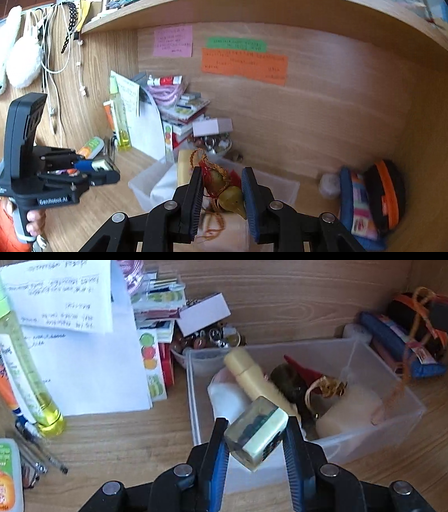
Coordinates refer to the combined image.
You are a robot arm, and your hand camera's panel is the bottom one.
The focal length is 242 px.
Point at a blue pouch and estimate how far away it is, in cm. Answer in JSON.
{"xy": [399, 349], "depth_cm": 39.1}
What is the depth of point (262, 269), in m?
0.38
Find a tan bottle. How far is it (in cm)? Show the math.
Position in the image: (253, 380)
Endpoints: (248, 397), (267, 380)
Apparent size = √((267 - 248)² + (397 - 380)²) = 25 px
Actual size ≈ 2.5 cm
Distance from the camera = focal length · actual size / apparent size = 242 · 2.5 / 25 = 24.2 cm
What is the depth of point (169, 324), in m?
0.28
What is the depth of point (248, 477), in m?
0.21
